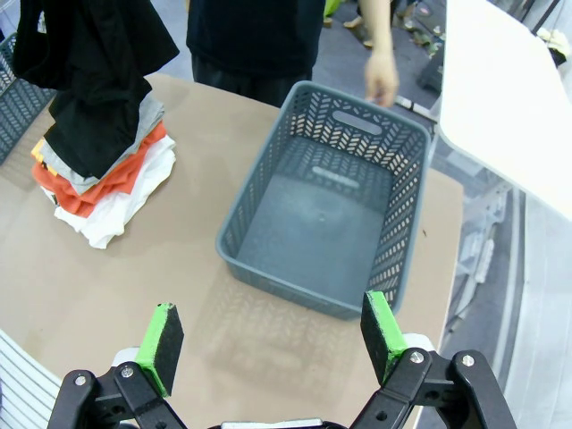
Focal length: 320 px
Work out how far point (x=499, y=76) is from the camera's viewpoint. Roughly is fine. Roughly 792 millimeters.
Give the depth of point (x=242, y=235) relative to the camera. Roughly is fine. Roughly 463 millimeters.
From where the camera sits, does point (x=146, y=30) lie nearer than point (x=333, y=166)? Yep.
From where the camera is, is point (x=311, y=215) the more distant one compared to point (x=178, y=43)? Nope.
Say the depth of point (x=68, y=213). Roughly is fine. Roughly 421 millimeters.
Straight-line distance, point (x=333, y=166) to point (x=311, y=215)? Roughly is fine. Roughly 105 millimeters.
